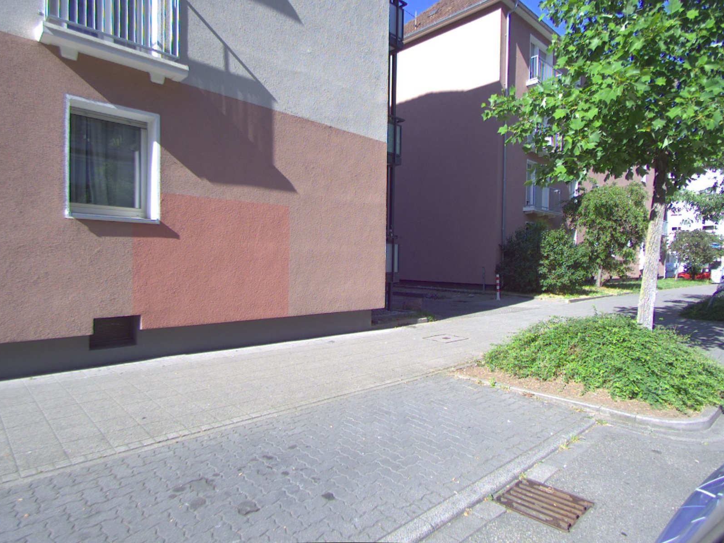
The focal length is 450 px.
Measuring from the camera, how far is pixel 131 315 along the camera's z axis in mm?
6130

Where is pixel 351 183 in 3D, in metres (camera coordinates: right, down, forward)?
(-0.19, -1.60, 8.47)

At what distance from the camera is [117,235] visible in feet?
18.6

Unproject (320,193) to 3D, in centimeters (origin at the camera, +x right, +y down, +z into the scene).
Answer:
(-74, -132, 794)

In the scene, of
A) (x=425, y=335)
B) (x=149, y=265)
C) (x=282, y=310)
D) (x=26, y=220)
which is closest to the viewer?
(x=26, y=220)

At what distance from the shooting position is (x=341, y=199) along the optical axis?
8322 mm

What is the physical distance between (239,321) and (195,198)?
1955 millimetres

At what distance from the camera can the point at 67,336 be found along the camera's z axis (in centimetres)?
543

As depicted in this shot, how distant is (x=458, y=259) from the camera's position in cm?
2055

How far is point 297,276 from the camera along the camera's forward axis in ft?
25.1

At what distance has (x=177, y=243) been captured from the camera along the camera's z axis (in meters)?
6.20

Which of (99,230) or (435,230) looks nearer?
(99,230)

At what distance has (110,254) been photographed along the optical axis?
5590mm

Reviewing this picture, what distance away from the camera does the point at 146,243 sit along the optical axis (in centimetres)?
591

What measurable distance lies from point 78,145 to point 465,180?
16821mm

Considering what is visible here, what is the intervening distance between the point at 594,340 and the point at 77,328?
257 inches

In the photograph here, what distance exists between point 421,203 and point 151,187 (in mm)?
17037

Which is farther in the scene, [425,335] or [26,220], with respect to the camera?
[425,335]

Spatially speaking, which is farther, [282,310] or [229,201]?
[282,310]

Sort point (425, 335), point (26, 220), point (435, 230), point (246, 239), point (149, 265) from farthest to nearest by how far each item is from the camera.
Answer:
point (435, 230), point (425, 335), point (246, 239), point (149, 265), point (26, 220)

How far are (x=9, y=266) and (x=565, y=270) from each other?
1724 cm

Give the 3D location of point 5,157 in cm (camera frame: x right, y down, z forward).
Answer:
(-393, -121, 484)

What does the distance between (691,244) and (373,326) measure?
33.8 metres
